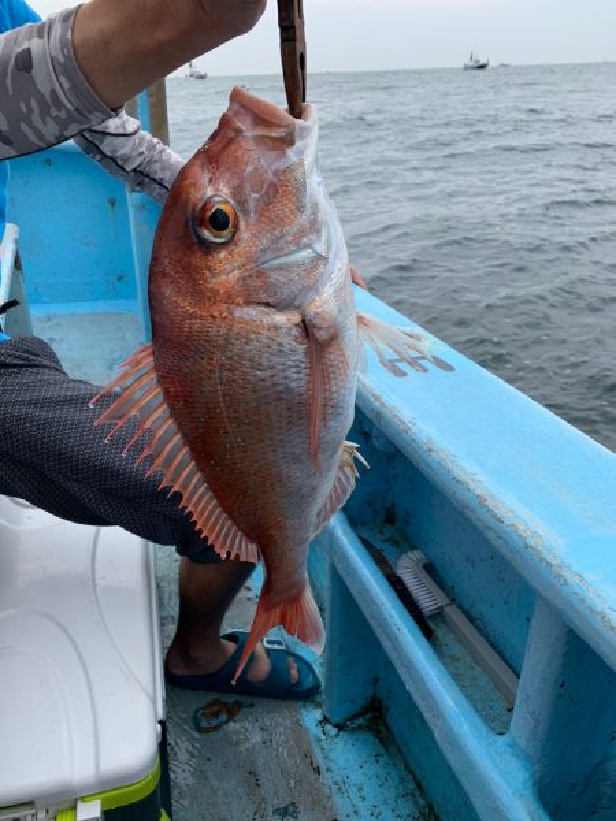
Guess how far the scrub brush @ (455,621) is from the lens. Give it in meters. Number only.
1.627

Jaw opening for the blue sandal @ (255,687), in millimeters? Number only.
101

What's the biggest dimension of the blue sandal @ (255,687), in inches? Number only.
9.5

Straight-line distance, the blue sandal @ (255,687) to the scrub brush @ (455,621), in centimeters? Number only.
36.6

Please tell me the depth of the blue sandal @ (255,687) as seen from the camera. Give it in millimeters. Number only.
1795

